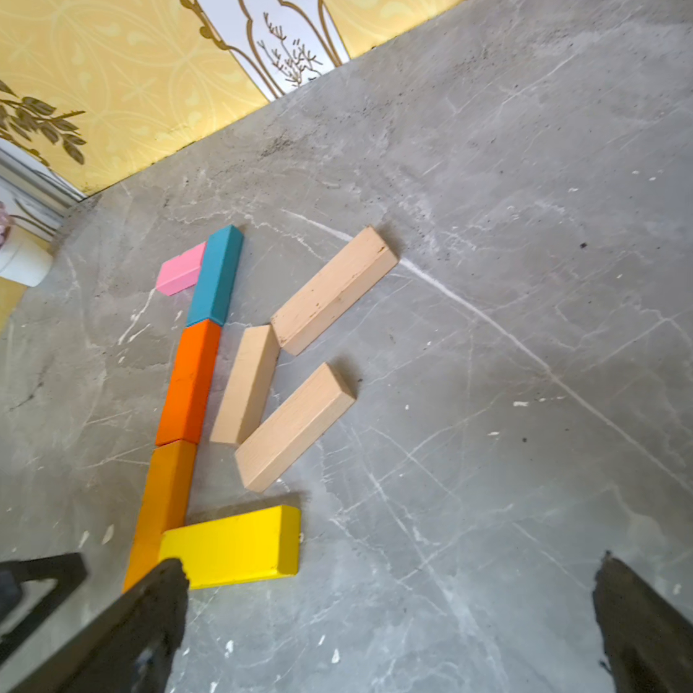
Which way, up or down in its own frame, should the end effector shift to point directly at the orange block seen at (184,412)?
In gripper coordinates, the vertical direction toward the orange block seen at (184,412) is down.
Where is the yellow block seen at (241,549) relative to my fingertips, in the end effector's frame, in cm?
It's 7.3 cm to the left, 9.6 cm down and 8.5 cm forward.
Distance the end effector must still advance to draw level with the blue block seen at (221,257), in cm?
Close to 28.2 cm.
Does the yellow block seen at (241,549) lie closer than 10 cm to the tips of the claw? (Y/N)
N
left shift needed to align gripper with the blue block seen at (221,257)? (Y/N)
Y
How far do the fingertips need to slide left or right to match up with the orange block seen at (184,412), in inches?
Estimate: 5.5 in to the left.
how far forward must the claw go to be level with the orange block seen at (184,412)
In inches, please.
That'd be 7.0 in.
